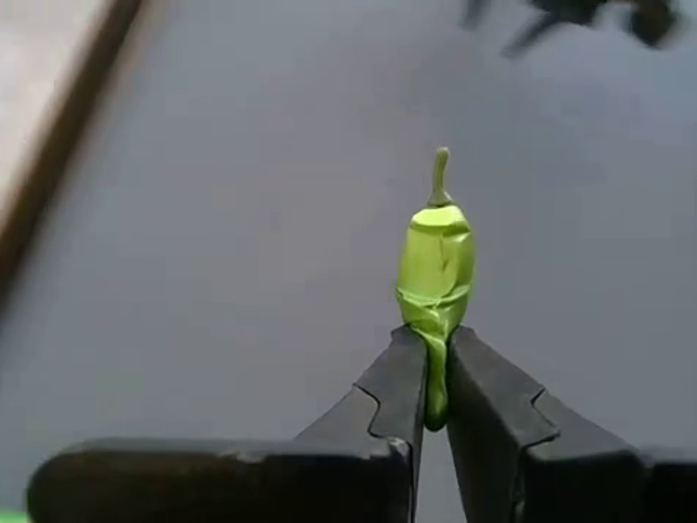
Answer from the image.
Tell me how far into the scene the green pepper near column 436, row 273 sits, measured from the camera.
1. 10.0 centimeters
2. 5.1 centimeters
1
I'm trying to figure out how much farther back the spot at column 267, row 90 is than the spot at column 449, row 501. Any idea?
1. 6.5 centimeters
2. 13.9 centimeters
1
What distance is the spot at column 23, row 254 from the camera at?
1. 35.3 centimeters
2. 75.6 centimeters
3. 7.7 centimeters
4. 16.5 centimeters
1
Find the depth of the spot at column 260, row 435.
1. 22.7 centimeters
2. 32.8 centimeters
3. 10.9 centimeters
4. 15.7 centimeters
2
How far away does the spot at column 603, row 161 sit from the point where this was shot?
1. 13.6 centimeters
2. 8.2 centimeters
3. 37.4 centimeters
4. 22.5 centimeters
3
